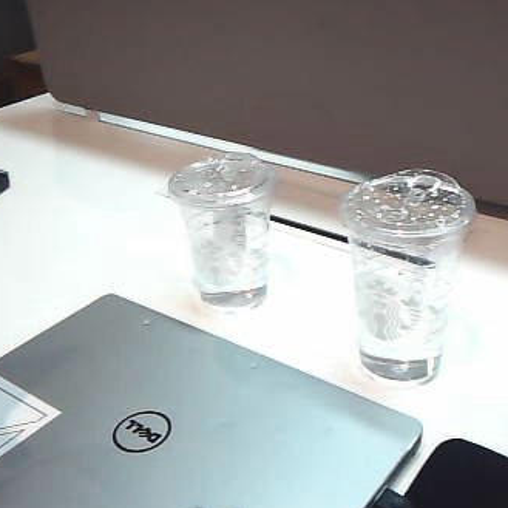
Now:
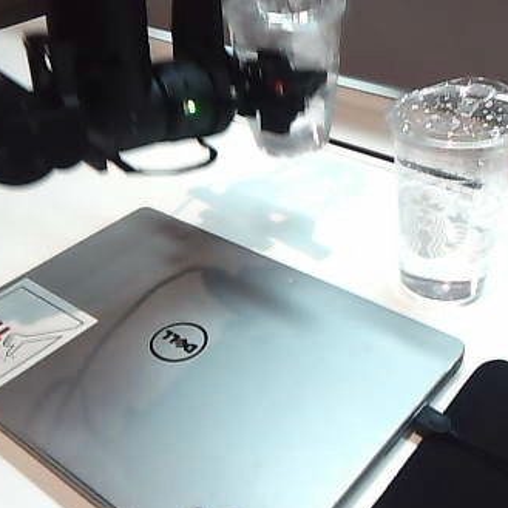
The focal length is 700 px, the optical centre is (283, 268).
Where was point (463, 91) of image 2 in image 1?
[411, 182]
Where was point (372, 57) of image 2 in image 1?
[328, 144]
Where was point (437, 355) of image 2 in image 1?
[396, 437]
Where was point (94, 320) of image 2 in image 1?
[58, 412]
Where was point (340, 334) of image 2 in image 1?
[302, 418]
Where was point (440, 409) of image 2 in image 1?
[401, 492]
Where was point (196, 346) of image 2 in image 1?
[160, 435]
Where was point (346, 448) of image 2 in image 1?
out of view
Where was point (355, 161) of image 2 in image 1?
[315, 243]
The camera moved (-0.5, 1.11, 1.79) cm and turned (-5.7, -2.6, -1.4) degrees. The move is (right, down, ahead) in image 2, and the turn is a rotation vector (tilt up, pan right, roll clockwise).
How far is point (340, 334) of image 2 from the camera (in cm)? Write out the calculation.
In image 1: (302, 418)
Lens distortion: small
Without the rotation = (302, 418) rotated by (5.7, 2.6, 1.4) degrees = (331, 347)
Shift in y = 347 - 334 = 13 px
Pixels from centre = 347 - 268 = 79 px
Depth = (focal length × move down - pixels from centre × move ahead) / shift = (700 × 1.11 - 79 × 1.79) / 13 = (777 - 141.41) / 13 = 635.59 / 13 = 48.9 cm
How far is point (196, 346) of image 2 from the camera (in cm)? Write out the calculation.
In image 1: (160, 435)
Lens distortion: small
Without the rotation = (160, 435) rotated by (5.7, 2.6, 1.4) degrees = (191, 359)
Shift in y = 359 - 346 = 13 px
Pixels from centre = 359 - 268 = 91 px
Depth = (focal length × move down - pixels from centre × move ahead) / shift = (700 × 1.11 - 91 × 1.79) / 13 = (777 - 162.89) / 13 = 614.11 / 13 = 47.2 cm
